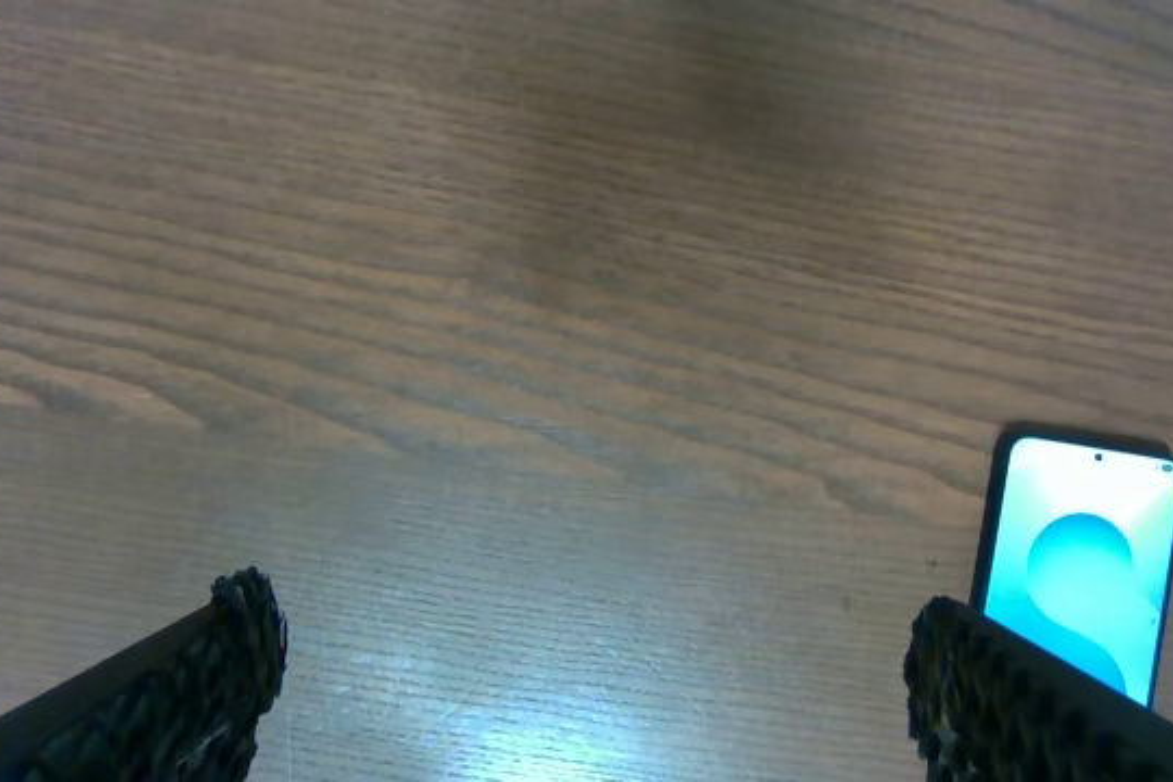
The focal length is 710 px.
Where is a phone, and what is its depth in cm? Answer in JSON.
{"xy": [1087, 487], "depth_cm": 27.5}
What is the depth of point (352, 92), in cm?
26.9
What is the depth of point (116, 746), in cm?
6.9
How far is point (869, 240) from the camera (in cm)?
28.0
